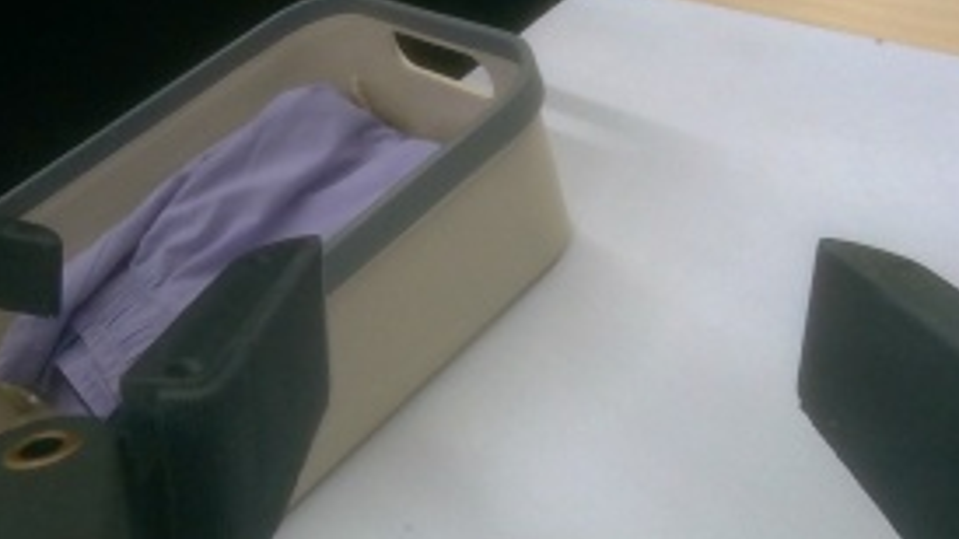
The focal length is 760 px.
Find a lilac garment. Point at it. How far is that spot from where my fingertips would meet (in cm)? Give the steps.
Where the fingertips would meet: at (556, 278), depth ≈ 11.2 cm
Lilac garment: at (281, 183), depth ≈ 37.8 cm
Forward = object depth - fingertip depth = 37.8 - 11.2 = 26.6 cm
Right of the fingertips ≈ -11.5 cm
Down from the fingertips ≈ -3.2 cm
Straight-line distance = √(forward² + right² + down²) = √(26.6² + (-11.5)² + (-3.2)²) = 29.2 cm
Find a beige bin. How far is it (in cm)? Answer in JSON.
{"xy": [456, 239], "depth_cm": 28.0}
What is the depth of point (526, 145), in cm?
28.4
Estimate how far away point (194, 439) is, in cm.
6.4
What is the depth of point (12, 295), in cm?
20.2
